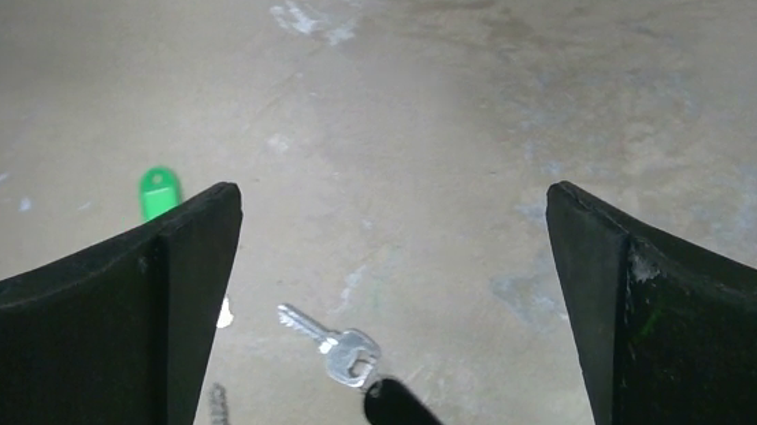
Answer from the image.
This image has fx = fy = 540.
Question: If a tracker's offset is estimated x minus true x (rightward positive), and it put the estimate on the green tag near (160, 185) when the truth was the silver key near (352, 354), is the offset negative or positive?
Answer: Negative

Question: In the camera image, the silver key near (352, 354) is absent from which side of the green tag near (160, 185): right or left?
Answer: Left

